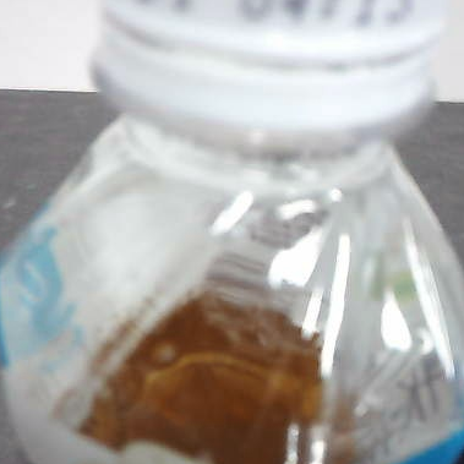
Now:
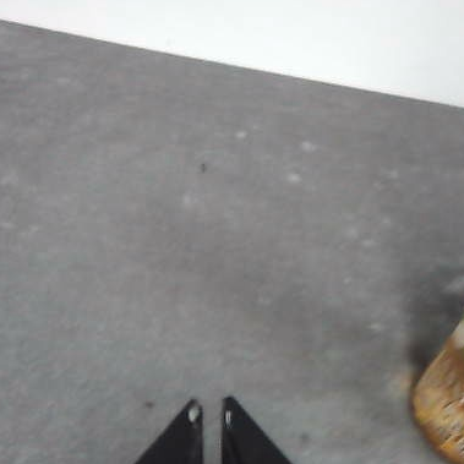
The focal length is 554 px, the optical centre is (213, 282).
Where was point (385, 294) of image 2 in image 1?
hidden
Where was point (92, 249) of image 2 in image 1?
out of view
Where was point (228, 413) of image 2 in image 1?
on the gripper
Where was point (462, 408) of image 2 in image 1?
out of view
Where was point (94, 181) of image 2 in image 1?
out of view
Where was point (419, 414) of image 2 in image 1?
out of view
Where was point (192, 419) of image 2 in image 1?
on the gripper
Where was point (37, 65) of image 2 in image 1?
out of view
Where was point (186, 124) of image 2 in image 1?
out of view
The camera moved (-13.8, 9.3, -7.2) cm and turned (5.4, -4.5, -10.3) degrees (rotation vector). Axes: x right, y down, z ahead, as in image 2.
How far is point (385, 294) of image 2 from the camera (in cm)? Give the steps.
Same point in image 1: hidden, so can't triangulate
Depth ~ 35.4 cm
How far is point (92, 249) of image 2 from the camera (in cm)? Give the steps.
Same point in image 1: out of view, so can't triangulate
Depth ~ 34.4 cm
